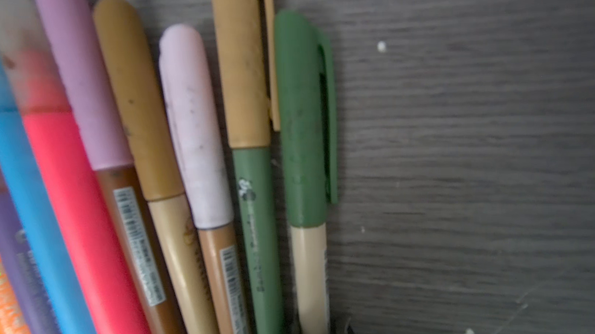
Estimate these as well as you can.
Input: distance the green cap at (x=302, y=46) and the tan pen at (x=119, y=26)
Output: 5.8 centimetres
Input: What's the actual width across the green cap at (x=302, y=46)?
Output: 1.7 centimetres
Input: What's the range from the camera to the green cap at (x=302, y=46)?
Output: 6.8 centimetres
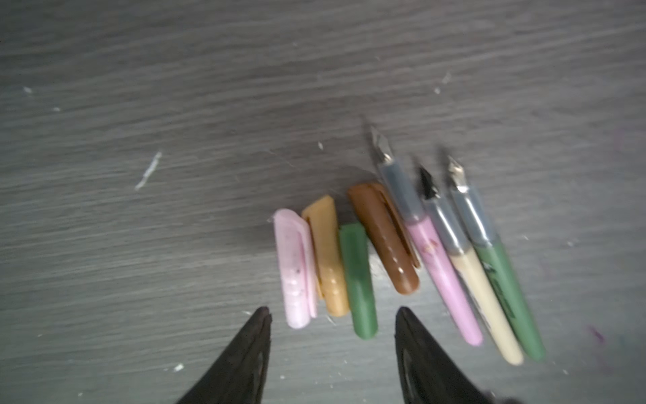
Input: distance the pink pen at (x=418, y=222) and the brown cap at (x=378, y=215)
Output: 2.0 centimetres
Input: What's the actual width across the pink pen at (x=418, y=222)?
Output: 1.1 centimetres
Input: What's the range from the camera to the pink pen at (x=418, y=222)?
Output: 10.6 centimetres
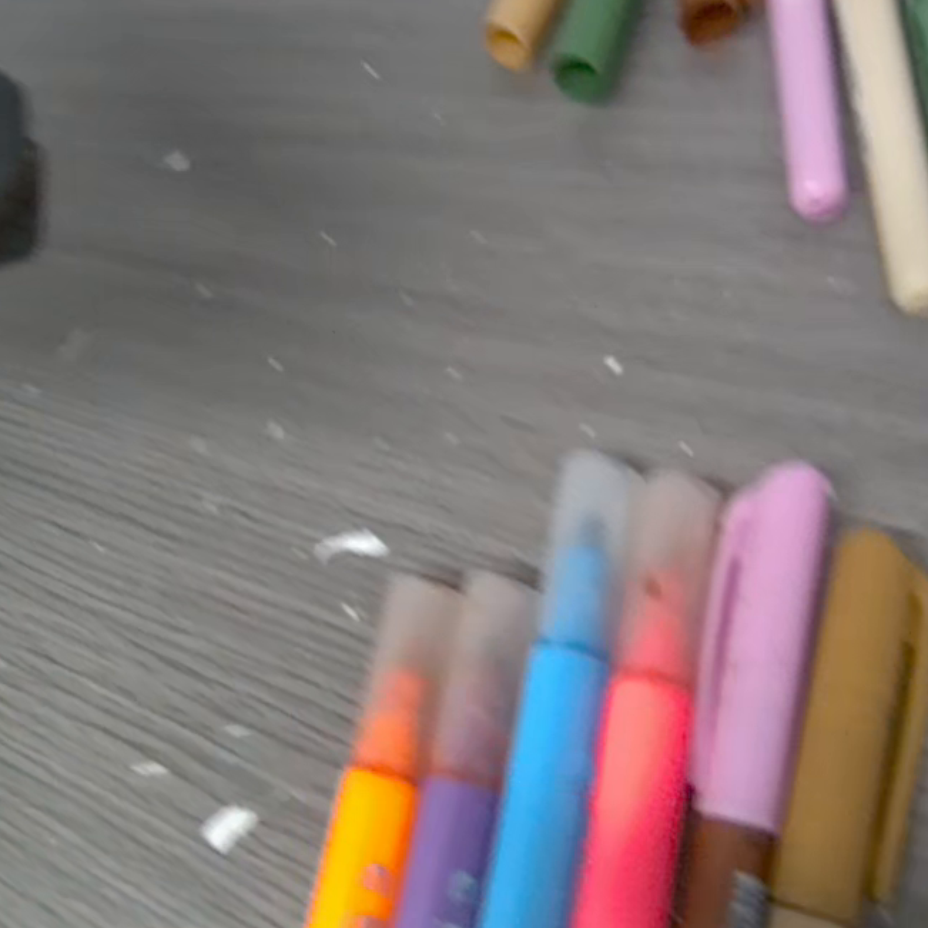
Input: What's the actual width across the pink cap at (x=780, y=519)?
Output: 1.7 centimetres
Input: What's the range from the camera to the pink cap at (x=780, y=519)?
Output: 16.4 centimetres
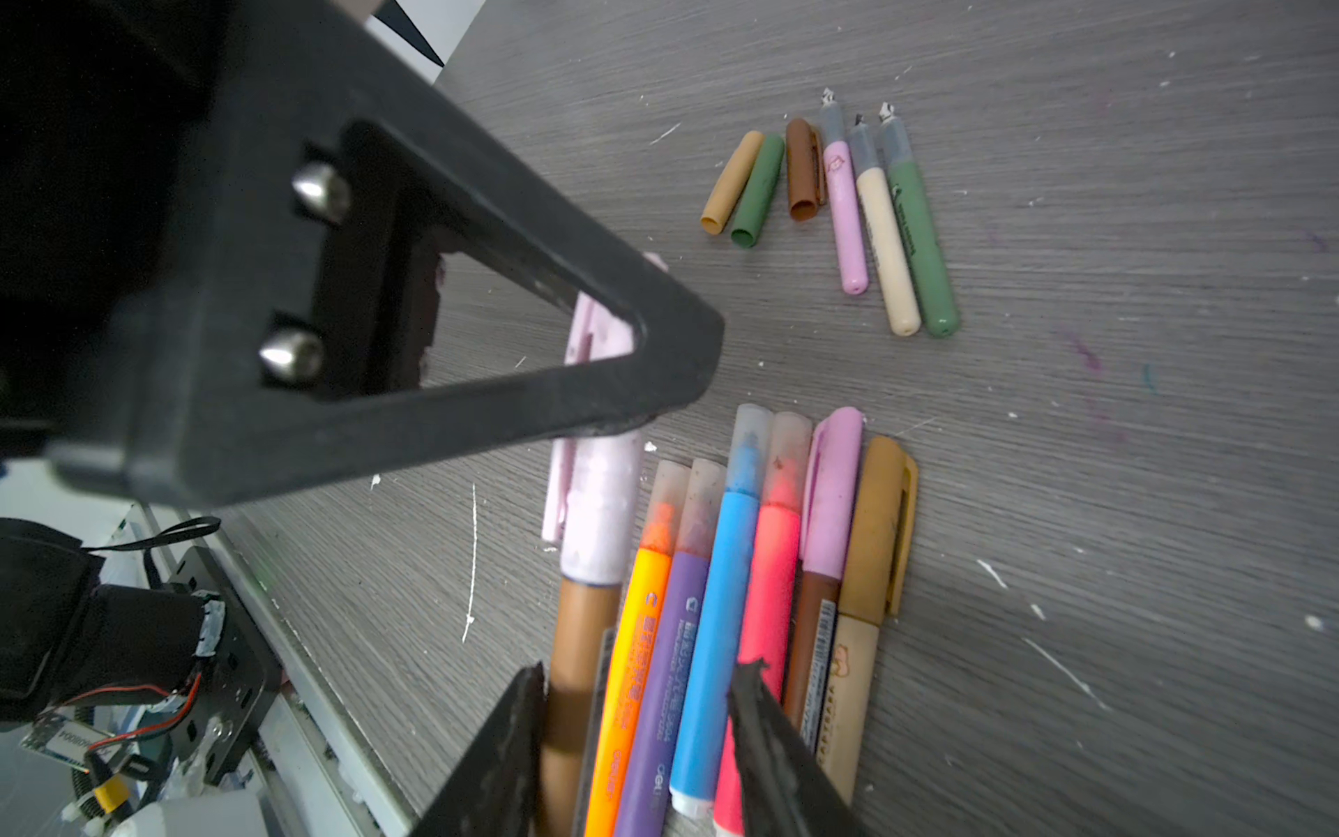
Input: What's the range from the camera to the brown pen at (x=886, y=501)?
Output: 15.5 centimetres
